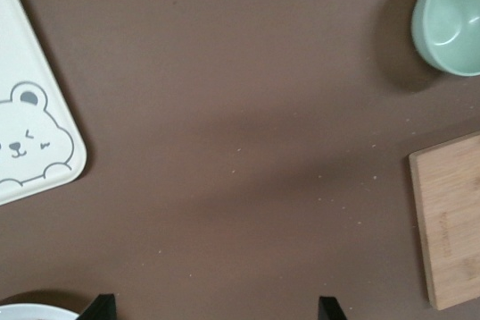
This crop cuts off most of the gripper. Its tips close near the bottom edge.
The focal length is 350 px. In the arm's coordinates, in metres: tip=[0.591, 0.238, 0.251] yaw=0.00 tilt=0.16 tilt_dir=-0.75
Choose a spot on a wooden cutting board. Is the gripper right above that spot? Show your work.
Wooden cutting board: at (469, 178)
Spot straight below the gripper: (206, 182)
Error right in the picture ≈ 0.336 m
Error up in the picture ≈ -0.007 m
Picture right, in the arm's axes = (cos(yaw), sin(yaw)) = (cos(0.00), sin(0.00)) = (1.000, 0.000)
Picture up, in the arm's axes = (-sin(yaw), cos(yaw)) = (0.000, 1.000)
Move = error right × picture right + error up × picture up = 0.336 × (1.000, 0.000) + (-0.007) × (0.000, 1.000) = (0.336, -0.007) m
New position = tip + move = (0.591, 0.238) + (0.336, -0.007) = (0.927, 0.231) m
Length of the move = √(0.336² + (-0.007)²) = 0.336 m
Lined up (within 0.02 m)? 0.336 ≥ 0.02, so no
